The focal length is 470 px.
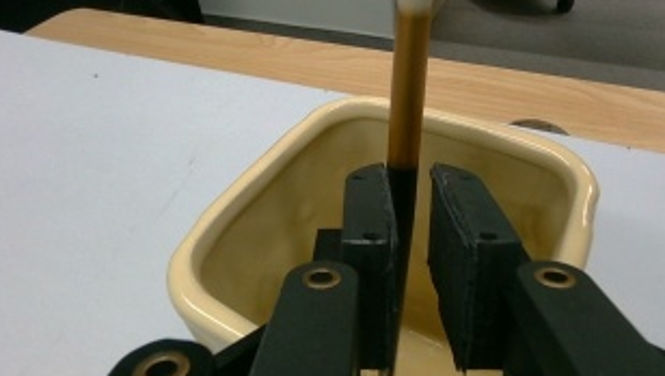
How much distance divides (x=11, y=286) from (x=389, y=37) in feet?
4.575

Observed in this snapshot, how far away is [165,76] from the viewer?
15.24 inches

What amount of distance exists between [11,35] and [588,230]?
563mm

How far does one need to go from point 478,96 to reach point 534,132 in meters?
0.076

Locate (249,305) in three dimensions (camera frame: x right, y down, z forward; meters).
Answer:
(-0.020, 0.029, 0.118)

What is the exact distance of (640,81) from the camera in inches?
50.52

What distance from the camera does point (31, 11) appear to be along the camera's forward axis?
124.4 cm

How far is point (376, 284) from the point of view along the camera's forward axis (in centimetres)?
7.5

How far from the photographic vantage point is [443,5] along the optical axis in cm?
175.3

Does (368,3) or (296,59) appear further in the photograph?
(368,3)

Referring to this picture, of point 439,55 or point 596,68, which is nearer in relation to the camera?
point 596,68

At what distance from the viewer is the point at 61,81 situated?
1.332 feet

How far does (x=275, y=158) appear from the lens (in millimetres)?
127

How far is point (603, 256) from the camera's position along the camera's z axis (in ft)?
0.698

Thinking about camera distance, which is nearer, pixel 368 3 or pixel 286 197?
pixel 286 197

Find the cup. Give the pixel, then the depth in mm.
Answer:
(236, 240), 121 mm

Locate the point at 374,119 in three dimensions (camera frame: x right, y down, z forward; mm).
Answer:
(13, -20, 139)

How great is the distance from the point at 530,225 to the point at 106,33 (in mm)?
511
